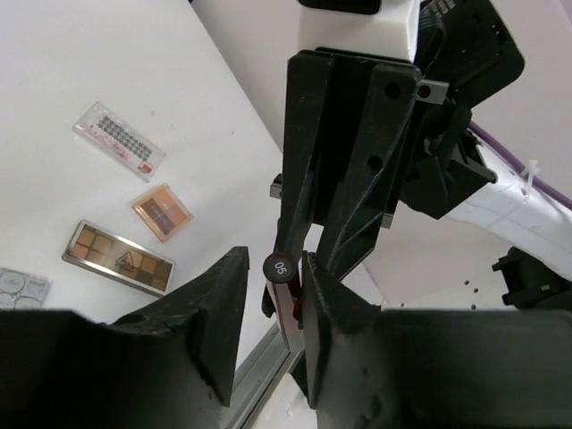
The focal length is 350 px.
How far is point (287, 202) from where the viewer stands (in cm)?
16.8

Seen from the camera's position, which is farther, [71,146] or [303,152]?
[71,146]

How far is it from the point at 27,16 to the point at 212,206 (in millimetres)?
359

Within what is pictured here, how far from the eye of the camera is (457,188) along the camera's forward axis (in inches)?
10.65

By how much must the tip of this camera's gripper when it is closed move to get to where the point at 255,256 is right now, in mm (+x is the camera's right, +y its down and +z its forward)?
(-48, 52, 466)

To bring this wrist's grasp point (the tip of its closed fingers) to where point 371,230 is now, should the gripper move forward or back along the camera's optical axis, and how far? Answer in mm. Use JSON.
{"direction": "forward", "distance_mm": 51}

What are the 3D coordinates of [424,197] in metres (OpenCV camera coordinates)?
(0.108, -0.015, 0.272)

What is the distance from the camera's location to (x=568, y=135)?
0.582m

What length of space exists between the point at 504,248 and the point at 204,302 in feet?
2.588

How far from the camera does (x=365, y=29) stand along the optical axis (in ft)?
0.534

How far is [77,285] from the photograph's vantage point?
38.5 centimetres

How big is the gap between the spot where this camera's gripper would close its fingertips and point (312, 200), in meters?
0.049

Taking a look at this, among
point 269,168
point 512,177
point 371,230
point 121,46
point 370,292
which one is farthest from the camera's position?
point 370,292

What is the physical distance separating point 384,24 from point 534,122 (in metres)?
0.588

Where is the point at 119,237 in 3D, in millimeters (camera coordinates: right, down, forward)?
(-209, 25, 438)

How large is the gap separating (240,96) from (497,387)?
2.684ft

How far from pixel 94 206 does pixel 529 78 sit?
0.697 metres

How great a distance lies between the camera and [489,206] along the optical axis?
0.294 metres

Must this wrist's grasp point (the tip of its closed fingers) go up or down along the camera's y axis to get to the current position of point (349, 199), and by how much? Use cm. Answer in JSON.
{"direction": "up", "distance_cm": 2.5}

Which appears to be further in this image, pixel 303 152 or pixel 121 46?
pixel 121 46

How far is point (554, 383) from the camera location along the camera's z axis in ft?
0.099

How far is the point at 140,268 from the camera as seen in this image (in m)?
0.443

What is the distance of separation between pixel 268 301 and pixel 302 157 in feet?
0.227

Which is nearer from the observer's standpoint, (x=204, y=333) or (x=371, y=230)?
(x=204, y=333)

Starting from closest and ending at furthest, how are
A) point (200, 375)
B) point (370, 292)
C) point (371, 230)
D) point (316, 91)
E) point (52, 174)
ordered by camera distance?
point (200, 375) < point (316, 91) < point (371, 230) < point (52, 174) < point (370, 292)

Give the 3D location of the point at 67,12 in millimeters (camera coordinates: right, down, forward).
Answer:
(-330, -309, 524)

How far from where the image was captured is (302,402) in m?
0.549
